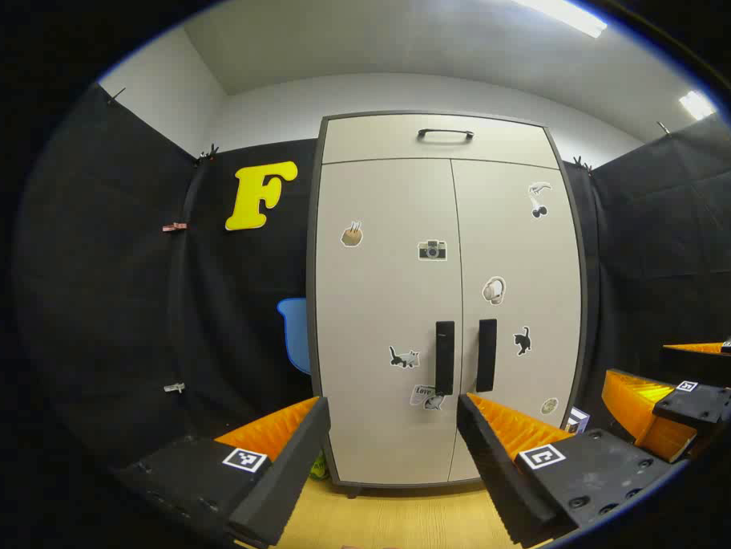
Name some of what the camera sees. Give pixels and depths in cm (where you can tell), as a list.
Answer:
- dark handle (446, 132): 45.3 cm
- pale double-door shoe cabinet (447, 307): 41.6 cm
- wooden floor (397, 524)

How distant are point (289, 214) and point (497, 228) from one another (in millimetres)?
712

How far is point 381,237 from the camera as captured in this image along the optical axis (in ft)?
1.45

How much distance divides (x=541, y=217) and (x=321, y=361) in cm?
52.0

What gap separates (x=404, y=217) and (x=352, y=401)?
395 millimetres

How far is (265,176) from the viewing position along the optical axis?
35.84 inches

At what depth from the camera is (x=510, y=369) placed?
38.2cm

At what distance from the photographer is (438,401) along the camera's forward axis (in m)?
0.40

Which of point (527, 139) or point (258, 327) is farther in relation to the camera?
point (258, 327)

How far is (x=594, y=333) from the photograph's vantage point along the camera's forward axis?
2.544ft

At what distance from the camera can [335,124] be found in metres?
0.49

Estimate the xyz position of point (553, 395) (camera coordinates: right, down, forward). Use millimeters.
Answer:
(373, 278, 359)

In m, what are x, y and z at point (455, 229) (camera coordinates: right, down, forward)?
(0.158, -0.090, 0.427)

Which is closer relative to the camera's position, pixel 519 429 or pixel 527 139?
pixel 519 429

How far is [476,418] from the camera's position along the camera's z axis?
10.4cm

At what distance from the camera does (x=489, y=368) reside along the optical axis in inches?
14.13

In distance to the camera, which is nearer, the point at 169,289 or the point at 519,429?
the point at 519,429

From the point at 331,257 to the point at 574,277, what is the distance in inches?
18.53
